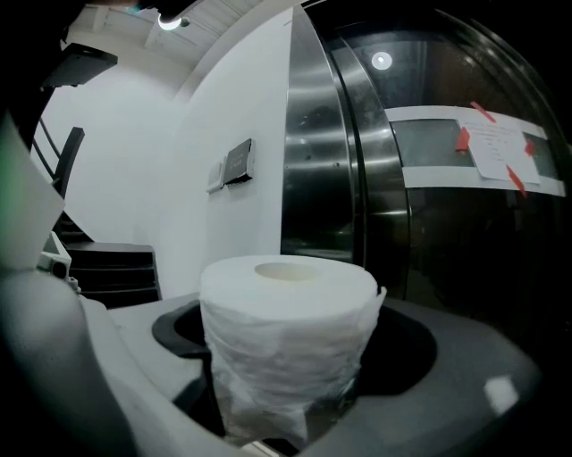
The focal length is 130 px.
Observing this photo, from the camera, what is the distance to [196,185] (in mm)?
396

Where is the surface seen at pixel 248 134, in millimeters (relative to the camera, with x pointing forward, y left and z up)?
(278, 91, 223)

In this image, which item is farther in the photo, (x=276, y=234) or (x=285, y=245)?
(x=276, y=234)

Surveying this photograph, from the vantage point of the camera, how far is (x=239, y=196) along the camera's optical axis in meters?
0.267

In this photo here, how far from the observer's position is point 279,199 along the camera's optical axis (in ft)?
0.690

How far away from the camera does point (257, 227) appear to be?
228mm

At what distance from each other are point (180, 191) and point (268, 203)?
51.6 centimetres

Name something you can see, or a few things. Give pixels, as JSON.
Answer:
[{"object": "roll", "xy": [287, 330]}]

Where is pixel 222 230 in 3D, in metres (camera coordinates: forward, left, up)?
(0.285, 0.144, -0.007)

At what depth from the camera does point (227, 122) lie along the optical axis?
35.0cm

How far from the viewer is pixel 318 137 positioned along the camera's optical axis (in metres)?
0.128

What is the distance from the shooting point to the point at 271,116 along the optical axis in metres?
0.247

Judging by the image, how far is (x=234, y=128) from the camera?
0.319m

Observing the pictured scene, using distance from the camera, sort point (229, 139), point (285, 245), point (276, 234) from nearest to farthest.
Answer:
point (285, 245) < point (276, 234) < point (229, 139)

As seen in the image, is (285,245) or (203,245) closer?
(285,245)

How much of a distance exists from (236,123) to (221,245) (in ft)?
1.127

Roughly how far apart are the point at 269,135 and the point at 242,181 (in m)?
0.110

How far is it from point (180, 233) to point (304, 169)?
521mm
